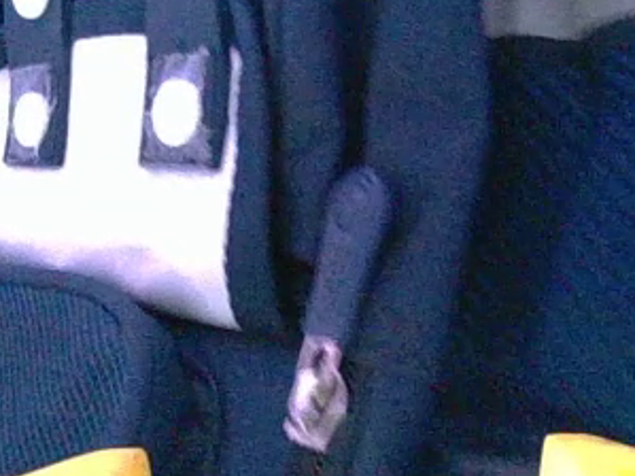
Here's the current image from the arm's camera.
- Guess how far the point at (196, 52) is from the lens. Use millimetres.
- 169 mm
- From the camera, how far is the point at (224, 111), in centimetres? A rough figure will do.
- 17 cm
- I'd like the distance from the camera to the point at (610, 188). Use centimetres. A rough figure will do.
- 14 cm
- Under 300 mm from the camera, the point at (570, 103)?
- yes
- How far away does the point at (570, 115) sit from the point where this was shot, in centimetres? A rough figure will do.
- 14 cm
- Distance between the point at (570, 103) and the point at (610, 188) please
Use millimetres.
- 16 mm
